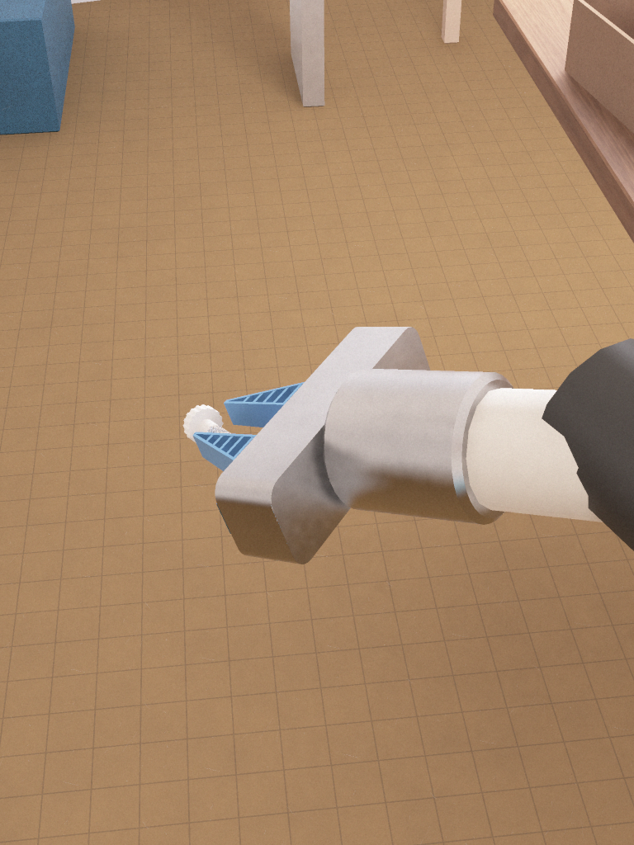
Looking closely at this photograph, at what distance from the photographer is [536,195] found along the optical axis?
234.4 cm

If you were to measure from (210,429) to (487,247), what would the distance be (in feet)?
5.59

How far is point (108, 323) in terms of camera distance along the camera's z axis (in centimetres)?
200.7

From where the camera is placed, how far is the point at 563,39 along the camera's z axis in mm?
1245

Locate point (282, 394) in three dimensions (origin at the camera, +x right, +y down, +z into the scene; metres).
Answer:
(-0.017, -0.014, 0.556)

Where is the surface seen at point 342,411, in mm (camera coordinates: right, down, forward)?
(11, -5, 484)

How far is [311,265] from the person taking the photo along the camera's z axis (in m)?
2.15

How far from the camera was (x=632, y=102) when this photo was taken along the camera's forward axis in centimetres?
106.0

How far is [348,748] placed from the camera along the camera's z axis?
133.7 cm

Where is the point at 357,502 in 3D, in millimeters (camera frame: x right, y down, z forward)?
(17, 35, 494)

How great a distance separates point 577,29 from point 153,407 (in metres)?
0.94

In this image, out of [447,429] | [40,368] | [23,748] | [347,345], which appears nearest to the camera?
[447,429]

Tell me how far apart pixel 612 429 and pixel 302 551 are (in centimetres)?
14.2

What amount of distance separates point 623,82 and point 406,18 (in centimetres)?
217.6

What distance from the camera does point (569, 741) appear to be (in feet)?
4.40

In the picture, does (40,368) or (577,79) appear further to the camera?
(40,368)

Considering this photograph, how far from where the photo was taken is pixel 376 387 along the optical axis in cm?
48.2

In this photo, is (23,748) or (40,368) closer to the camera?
(23,748)

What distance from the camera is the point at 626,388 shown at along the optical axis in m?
0.42

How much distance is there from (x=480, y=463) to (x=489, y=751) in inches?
37.96

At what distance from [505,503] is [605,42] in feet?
2.53

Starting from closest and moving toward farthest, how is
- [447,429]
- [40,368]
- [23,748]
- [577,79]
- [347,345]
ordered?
[447,429] < [347,345] < [577,79] < [23,748] < [40,368]
